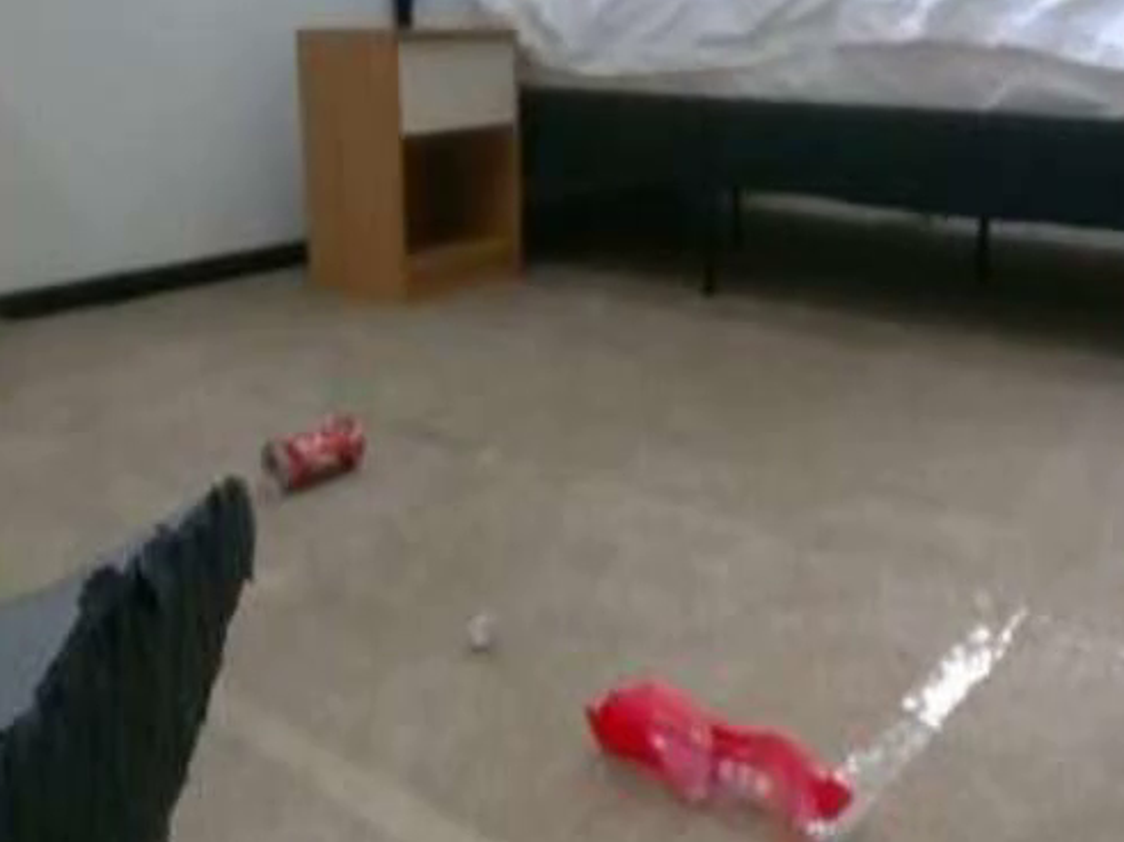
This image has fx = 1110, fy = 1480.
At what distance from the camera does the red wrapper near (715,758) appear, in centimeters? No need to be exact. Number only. 88
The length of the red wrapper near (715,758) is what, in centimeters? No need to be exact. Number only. 22
